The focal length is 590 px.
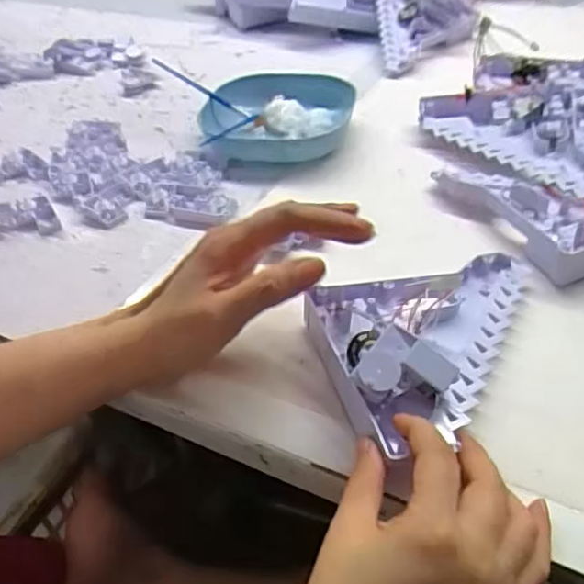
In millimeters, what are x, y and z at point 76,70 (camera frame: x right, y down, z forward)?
(-260, -261, 756)

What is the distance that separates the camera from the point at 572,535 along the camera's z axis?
10.91 inches

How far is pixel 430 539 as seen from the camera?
22.5cm

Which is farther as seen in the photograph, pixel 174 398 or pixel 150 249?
pixel 150 249

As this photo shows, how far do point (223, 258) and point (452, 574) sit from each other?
186 mm

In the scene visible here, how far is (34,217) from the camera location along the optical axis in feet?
1.656

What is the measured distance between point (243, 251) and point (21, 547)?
1.433ft

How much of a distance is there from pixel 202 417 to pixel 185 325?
0.210 feet

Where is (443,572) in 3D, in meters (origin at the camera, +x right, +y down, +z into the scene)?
(0.060, 0.110, 0.221)

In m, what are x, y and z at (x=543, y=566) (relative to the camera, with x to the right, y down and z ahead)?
(0.114, 0.124, 0.256)

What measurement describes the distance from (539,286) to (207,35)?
59.4 cm

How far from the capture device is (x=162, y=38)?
841 millimetres

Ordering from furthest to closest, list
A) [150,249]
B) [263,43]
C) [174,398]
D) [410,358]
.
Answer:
[263,43]
[150,249]
[174,398]
[410,358]

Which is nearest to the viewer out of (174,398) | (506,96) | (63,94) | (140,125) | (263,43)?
(174,398)

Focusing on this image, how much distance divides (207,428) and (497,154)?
1.121 feet

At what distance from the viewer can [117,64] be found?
0.761 m

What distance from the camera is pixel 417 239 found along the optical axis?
478 millimetres

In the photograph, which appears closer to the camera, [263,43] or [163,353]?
[163,353]

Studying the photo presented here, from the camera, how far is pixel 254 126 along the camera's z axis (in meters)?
0.595

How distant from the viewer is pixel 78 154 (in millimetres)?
582

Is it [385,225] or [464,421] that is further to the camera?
[385,225]

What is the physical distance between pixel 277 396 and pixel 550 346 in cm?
17.5

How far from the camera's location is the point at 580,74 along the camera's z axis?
61.8 centimetres
